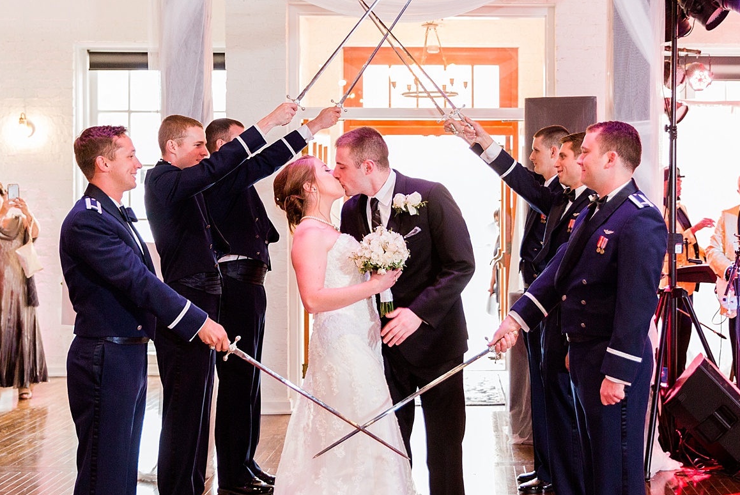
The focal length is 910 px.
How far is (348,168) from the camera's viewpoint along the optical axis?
363 centimetres

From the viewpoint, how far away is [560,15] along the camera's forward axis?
22.8ft

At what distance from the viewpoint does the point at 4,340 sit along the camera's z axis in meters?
7.02

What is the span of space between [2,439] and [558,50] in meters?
4.88

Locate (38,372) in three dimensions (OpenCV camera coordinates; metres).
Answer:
(-2.68, 1.01, 7.24)

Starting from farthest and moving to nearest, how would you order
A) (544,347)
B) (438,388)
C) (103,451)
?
(544,347), (438,388), (103,451)

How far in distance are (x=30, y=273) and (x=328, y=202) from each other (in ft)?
14.3

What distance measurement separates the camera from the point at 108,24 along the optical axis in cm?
863

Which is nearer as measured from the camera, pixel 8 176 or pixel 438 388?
pixel 438 388

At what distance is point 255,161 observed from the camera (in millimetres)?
4233

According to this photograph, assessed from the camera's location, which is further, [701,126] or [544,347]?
[701,126]

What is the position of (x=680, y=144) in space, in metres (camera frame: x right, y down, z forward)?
(2.61, -0.87, 7.73)

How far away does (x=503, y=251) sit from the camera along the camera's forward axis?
8.18 metres

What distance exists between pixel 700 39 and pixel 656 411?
424 centimetres

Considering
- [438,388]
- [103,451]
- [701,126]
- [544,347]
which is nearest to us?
[103,451]

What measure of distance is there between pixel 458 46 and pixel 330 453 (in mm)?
4600

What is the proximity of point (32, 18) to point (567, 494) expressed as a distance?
22.5ft

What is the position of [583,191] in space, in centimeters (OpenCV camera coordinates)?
(98, -26, 420)

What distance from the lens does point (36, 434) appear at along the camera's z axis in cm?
603

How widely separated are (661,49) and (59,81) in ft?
19.1

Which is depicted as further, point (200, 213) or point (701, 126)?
point (701, 126)

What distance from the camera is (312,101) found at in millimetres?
7171

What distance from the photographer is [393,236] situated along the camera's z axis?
339 cm
